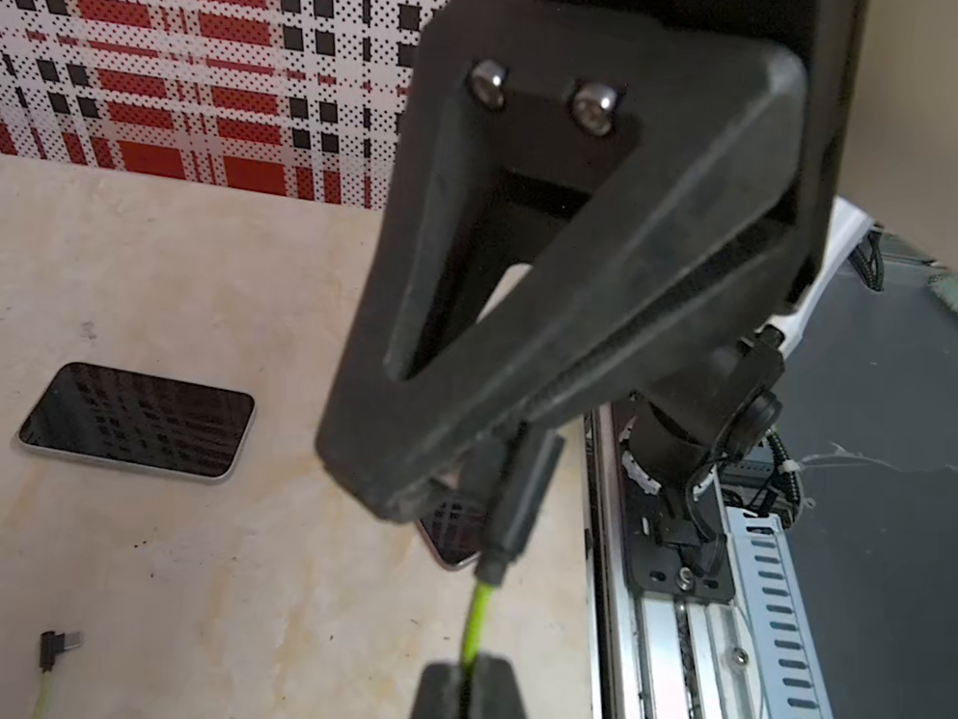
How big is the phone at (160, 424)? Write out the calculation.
Actual size ≈ 14.9 cm
Edge pixels: (36, 402), (242, 440)
Size in the image = √((242 - 36)² + (440 - 402)²) = 209 px
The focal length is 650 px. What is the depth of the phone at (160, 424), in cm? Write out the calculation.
Distance from the camera = focal length × actual size / size in the image = 650 × 14.9 / 209 = 46.3 cm
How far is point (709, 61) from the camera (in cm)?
8.9
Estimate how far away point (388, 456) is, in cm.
9.0
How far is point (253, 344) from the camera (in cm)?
53.4
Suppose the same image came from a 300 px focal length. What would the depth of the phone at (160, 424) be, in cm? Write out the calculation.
Distance from the camera = focal length × actual size / size in the image = 300 × 14.9 / 209 = 21.4 cm
